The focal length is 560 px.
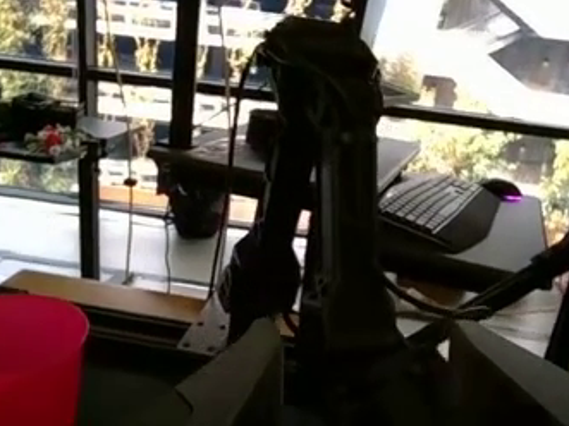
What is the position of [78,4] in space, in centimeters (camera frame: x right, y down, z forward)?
(-112.0, -113.3, 313.5)

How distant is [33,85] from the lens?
129.76 inches

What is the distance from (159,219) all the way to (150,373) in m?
2.793

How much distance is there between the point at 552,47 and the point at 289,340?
2.957m

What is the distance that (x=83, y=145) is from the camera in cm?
204.9

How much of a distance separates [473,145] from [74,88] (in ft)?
7.610

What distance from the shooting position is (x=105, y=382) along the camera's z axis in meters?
0.616

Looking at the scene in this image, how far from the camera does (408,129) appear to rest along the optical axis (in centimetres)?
325.7

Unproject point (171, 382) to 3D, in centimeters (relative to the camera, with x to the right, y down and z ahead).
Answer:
(-12.9, 19.3, 62.7)

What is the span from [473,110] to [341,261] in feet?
9.913

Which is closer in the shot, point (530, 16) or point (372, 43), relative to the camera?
point (372, 43)

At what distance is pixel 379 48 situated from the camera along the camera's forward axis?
89.0 cm

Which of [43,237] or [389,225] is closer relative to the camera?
[389,225]

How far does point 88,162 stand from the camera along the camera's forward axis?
7.103 feet

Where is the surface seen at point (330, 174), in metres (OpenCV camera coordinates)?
(0.036, -0.029, 0.425)

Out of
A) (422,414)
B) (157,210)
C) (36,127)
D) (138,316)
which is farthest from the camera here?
(157,210)

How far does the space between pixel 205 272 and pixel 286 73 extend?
2449mm

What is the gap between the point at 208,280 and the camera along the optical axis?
2.766 meters

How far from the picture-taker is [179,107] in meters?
1.124

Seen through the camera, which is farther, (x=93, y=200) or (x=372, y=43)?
(x=93, y=200)

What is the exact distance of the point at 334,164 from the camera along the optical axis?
0.425 m

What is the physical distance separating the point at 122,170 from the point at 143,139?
26.4 centimetres

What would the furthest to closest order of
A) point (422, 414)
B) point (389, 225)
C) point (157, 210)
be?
point (157, 210)
point (389, 225)
point (422, 414)
